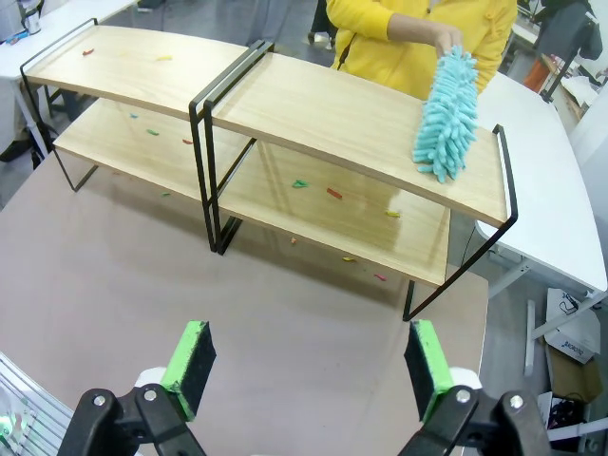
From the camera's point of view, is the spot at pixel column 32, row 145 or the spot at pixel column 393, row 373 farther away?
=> spot at pixel column 32, row 145
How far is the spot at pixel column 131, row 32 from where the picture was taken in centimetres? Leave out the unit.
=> 50.0
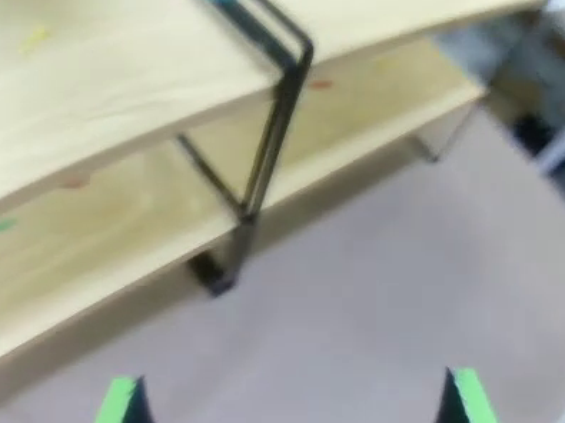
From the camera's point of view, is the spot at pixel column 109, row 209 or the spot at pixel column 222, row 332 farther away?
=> spot at pixel column 222, row 332
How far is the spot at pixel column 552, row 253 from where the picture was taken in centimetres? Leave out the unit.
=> 76.2
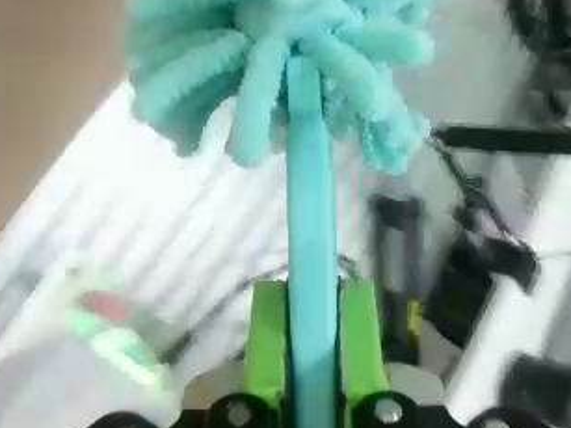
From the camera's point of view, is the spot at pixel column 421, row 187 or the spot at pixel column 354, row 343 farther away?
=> spot at pixel column 421, row 187
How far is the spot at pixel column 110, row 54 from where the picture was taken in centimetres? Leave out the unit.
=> 35.7
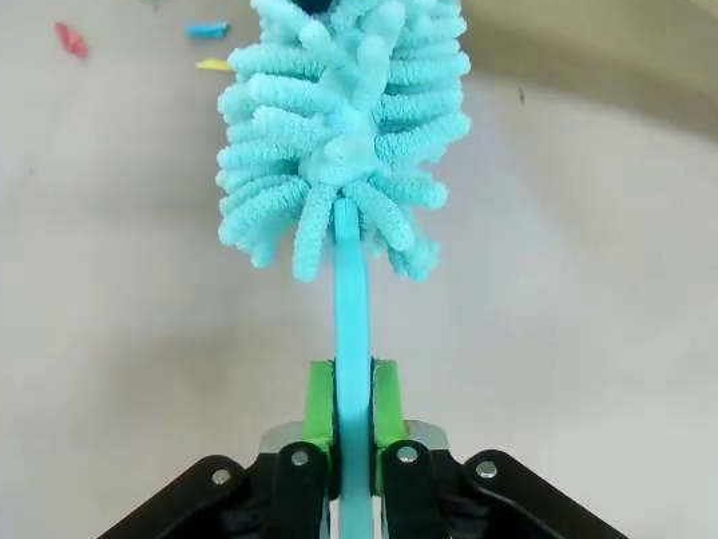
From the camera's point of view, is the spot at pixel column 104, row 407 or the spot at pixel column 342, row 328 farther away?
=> spot at pixel column 104, row 407
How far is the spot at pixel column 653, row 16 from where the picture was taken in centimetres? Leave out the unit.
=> 27.0
